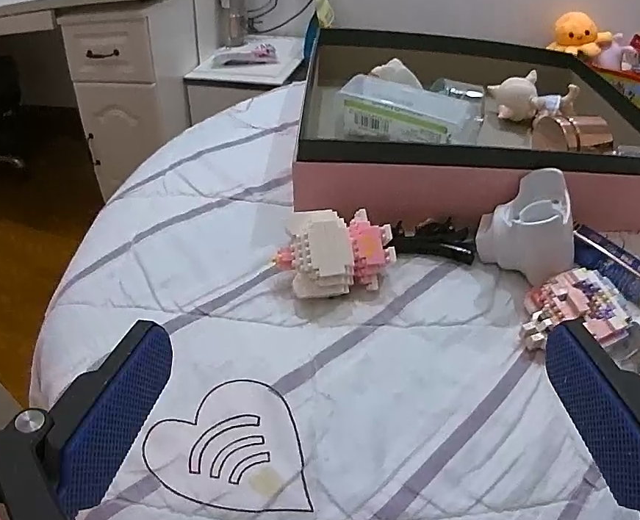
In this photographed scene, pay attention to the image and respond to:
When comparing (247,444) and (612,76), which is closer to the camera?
(247,444)

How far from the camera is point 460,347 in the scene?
0.209 m

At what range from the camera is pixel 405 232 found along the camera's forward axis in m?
0.270

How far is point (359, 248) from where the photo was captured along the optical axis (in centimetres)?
22.7

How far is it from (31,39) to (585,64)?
2196 mm

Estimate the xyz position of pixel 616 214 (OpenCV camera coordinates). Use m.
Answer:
(0.202, -0.025, 0.260)

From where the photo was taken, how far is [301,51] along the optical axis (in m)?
1.290

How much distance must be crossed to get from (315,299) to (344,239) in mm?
34

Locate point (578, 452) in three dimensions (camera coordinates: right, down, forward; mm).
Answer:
(108, 88, 161)

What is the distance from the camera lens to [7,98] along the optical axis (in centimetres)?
138.3

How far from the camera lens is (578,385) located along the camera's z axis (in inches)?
3.46

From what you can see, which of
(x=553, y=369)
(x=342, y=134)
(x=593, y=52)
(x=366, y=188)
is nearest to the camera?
(x=553, y=369)

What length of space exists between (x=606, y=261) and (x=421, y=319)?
124 mm

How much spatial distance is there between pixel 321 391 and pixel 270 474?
45 mm

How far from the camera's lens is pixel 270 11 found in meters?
1.341

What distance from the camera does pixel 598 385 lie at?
0.079 m

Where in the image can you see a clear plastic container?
(403,114)

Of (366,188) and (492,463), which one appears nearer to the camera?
(492,463)
